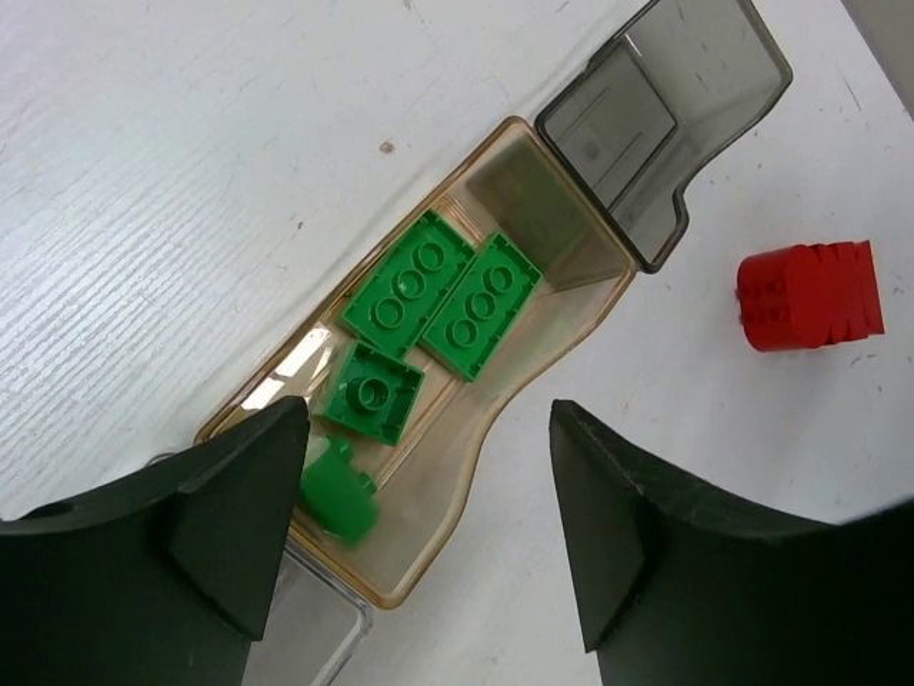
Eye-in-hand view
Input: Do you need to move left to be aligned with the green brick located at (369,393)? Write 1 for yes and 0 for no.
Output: 1
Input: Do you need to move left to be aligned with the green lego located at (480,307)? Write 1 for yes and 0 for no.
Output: 0
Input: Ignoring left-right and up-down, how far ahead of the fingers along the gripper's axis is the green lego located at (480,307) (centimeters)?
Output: 9.5cm
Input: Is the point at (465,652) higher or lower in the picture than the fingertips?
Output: lower
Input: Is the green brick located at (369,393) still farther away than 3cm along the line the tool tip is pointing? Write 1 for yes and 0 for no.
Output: 1
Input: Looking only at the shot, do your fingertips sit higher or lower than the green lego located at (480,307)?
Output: lower
